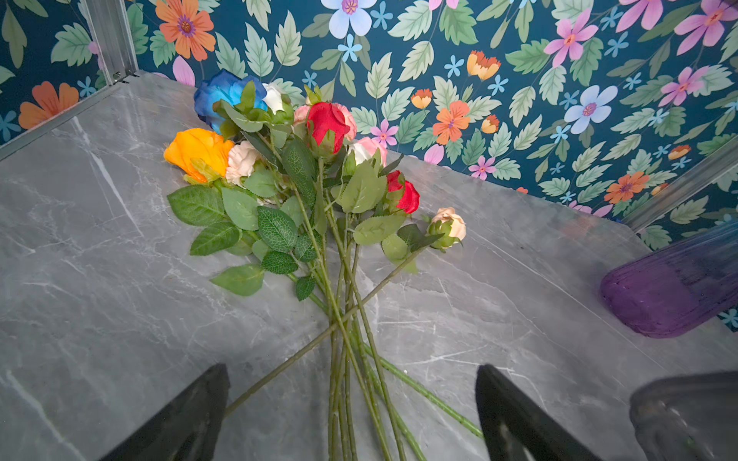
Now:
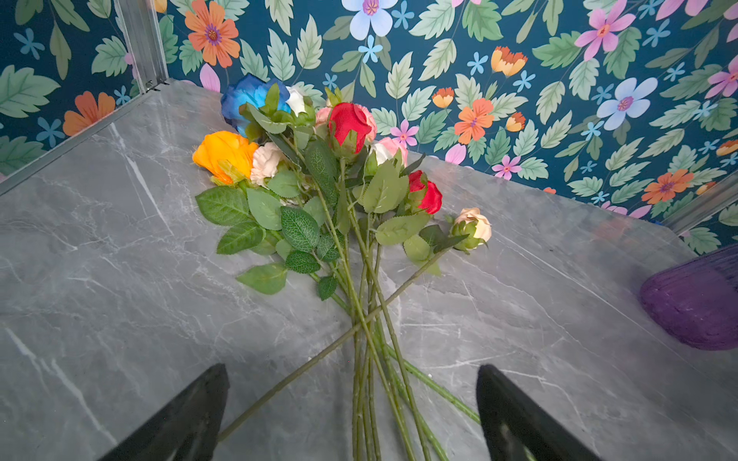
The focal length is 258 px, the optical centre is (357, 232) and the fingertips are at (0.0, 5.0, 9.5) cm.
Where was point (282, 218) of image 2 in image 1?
[259, 218]
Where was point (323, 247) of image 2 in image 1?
[300, 247]
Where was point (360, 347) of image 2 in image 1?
[337, 346]
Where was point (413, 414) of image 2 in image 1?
[388, 410]
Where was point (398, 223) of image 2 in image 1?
[375, 223]
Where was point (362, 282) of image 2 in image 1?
[340, 281]
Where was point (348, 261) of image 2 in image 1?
[325, 261]
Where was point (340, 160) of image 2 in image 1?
[318, 160]
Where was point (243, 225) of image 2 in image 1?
[219, 225]
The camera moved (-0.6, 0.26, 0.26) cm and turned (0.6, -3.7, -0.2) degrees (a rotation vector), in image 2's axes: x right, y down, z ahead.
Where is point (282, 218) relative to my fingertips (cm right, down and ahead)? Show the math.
Match in image 1: (259, 218)
Lens distortion: small
With the camera's turn undone = (259, 218) rotated by (-0.6, 3.7, 0.2) degrees = (278, 221)
Disparity in x = 278 - 282 = -4 px, too small to triangulate
Depth ≈ 26.5 cm
Right of the camera ≈ -7.6 cm
Down from the camera ≈ -1.3 cm
From the fingertips = (right, down, depth) - fingertips = (-7.6, -1.3, 26.5) - (0.0, 5.0, 9.5) = (-7.6, -6.3, 17.0) cm
Would the fingertips close on that exact spot? no
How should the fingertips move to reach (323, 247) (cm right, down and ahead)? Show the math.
Match in image 1: (300, 247)
Lens distortion: small
With the camera's turn undone = (300, 247) rotated by (-0.6, 3.7, 0.2) degrees = (317, 249)
Disparity in x = 317 - 323 = -6 px, too small to triangulate
Depth ≈ 27.0 cm
Right of the camera = (x - centre x) * depth / focal length = (323 - 357) * 27.0 / 258 = -3.6 cm
Down from the camera = (y - centre y) * depth / focal length = (247 - 232) * 27.0 / 258 = 1.6 cm
From the fingertips = (right, down, depth) - fingertips = (-3.6, 1.6, 27.0) - (0.0, 5.0, 9.5) = (-3.6, -3.4, 17.5) cm
Would the fingertips close on that exact spot? no
